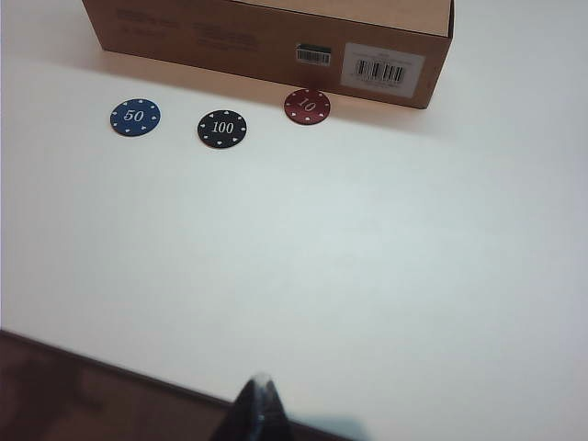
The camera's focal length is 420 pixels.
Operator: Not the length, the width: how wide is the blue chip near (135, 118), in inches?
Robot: 1.5 in
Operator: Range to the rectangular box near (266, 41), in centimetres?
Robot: 32.8 cm
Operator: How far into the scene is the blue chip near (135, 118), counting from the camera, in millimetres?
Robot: 334 mm
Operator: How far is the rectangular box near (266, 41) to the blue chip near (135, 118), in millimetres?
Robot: 120 mm
